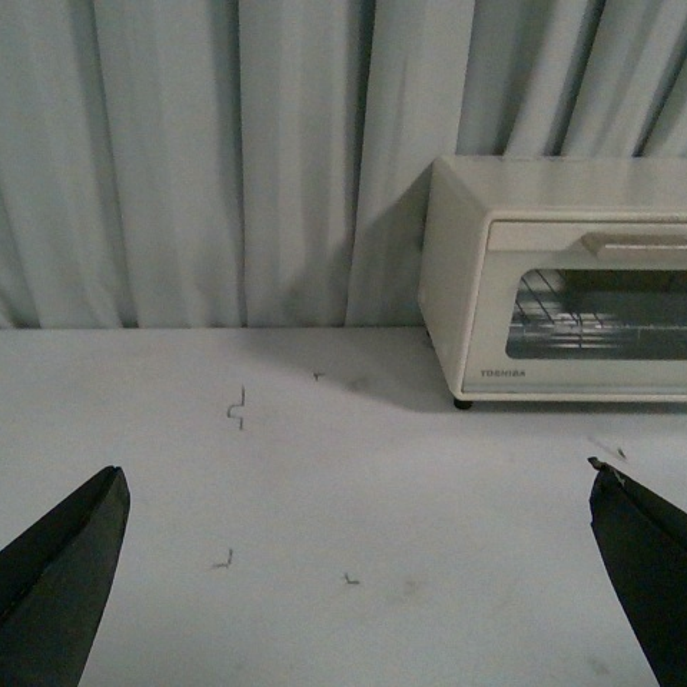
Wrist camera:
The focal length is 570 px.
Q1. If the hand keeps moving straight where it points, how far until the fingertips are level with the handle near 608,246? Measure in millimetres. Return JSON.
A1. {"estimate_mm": 329}

